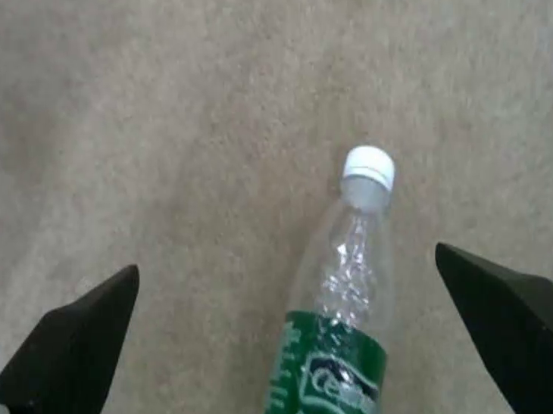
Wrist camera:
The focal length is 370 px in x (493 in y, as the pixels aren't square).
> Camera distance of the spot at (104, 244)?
26.7 cm
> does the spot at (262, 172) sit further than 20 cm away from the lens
yep
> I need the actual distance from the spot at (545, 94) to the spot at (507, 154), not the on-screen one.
4.8 cm
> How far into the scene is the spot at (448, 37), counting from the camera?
29.6 cm
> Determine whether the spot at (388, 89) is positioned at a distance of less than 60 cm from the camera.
yep
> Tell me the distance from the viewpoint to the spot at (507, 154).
27.0 cm
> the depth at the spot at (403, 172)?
27.1 cm
